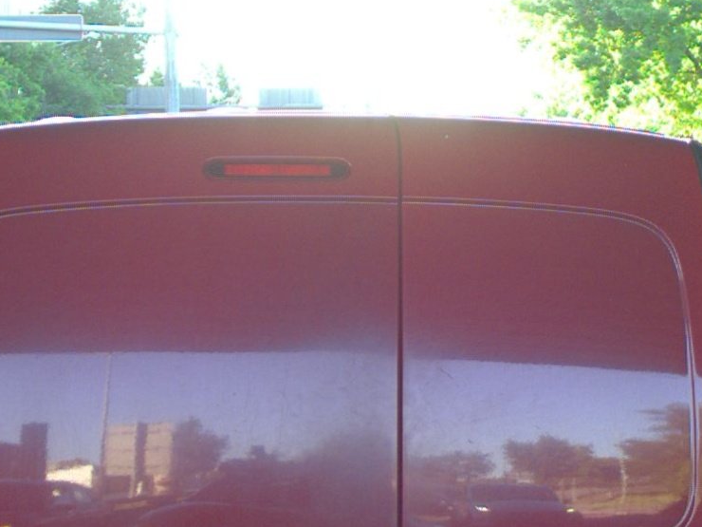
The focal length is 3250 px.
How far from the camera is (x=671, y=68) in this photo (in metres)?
75.6

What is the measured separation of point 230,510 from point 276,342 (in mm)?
271

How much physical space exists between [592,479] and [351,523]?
1.26 ft

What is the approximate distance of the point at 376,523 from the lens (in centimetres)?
506

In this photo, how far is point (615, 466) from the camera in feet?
16.7

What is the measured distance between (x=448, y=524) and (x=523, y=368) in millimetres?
271

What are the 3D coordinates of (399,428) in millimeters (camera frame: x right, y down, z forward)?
(76, 255, 5056)

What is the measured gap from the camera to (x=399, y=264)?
513 cm

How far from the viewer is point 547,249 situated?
515 cm

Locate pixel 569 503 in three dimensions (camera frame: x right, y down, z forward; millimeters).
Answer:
(342, 374, 5072)

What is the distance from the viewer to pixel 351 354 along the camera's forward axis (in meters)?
5.09

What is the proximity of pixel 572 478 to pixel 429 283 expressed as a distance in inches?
14.9

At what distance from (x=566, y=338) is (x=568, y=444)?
170 millimetres

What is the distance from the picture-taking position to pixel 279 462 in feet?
16.7

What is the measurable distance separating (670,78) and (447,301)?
6984cm

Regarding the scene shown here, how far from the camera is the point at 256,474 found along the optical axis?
5.07m

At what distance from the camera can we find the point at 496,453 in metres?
5.08

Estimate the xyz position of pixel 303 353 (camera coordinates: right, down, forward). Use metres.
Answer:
(-0.08, 0.14, 5.09)
